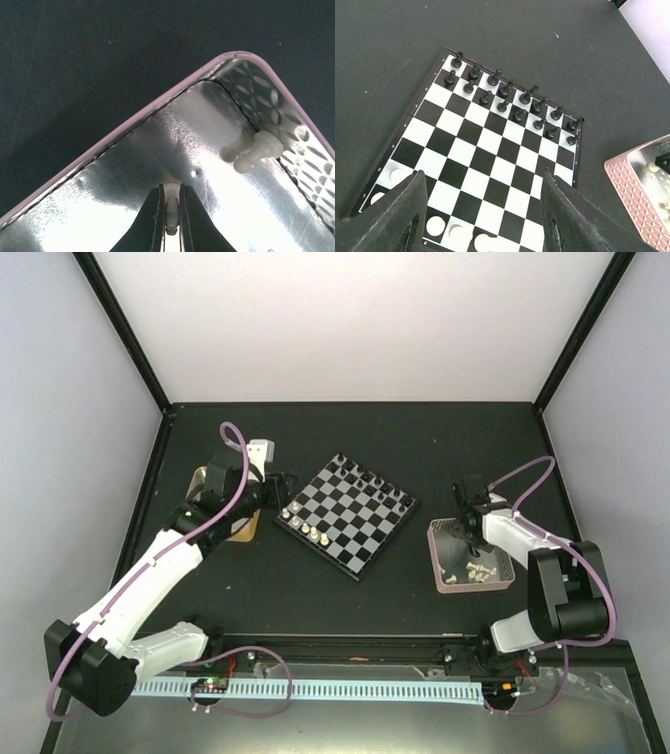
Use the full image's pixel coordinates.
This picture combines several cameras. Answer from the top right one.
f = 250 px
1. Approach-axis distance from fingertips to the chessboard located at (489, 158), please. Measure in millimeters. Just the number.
203
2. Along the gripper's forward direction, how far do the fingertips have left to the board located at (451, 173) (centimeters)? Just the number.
17.1
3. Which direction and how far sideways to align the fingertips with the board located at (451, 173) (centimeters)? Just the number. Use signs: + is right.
-4.3
